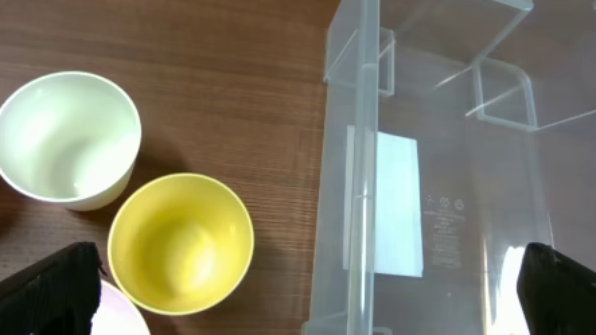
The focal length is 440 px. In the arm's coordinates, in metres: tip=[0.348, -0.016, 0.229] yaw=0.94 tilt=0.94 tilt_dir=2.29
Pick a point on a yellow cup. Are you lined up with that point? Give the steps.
Yellow cup: at (180, 241)
Going straight down, the gripper lands at: (220, 296)
Offset right in the image ~ -0.023 m
Offset up in the image ~ 0.038 m
Image right, in the arm's axes = (cos(yaw), sin(yaw)) = (cos(0.94), sin(0.94)) = (0.590, 0.808)
Image up, in the arm's axes = (-sin(yaw), cos(yaw)) = (-0.808, 0.590)
Move = offset right * image right + offset up * image up = -0.023 * (0.590, 0.808) + 0.038 * (-0.808, 0.590) = (-0.044, 0.004) m
Target = tip + move = (0.348, -0.016) + (-0.044, 0.004) = (0.304, -0.012) m
Length of the move = sqrt((-0.044)**2 + 0.004**2) = 0.044 m
Lined up (within 0.02 m)? 0.044 >= 0.02, so no
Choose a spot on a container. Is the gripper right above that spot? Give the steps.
Container: at (501, 77)
Going straight down, the gripper lands at: (220, 296)
Offset right in the image ~ 0.289 m
Offset up in the image ~ 0.231 m
Image right, in the arm's axes = (cos(yaw), sin(yaw)) = (cos(0.94), sin(0.94)) = (0.590, 0.808)
Image up, in the arm's axes = (-sin(yaw), cos(yaw)) = (-0.808, 0.590)
Move = offset right * image right + offset up * image up = 0.289 * (0.590, 0.808) + 0.231 * (-0.808, 0.590) = (-0.016, 0.370) m
Target = tip + move = (0.348, -0.016) + (-0.016, 0.370) = (0.332, 0.354) m
Length of the move = sqrt((-0.016)**2 + 0.370**2) = 0.370 m
Lined up (within 0.02 m)? 0.370 >= 0.02, so no
